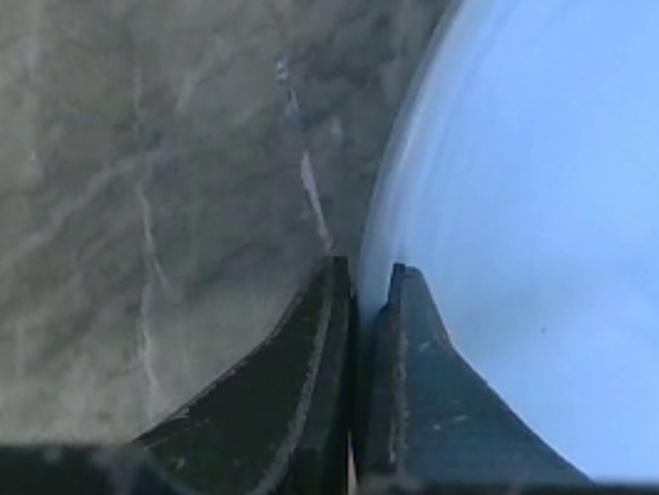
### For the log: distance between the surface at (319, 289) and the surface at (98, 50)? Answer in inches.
2.8 in

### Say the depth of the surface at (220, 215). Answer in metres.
0.191 m

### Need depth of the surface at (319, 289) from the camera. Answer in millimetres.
130 mm

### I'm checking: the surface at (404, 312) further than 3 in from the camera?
Yes

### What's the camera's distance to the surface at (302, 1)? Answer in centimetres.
18.6 cm

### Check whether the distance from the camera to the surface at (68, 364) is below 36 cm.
Yes

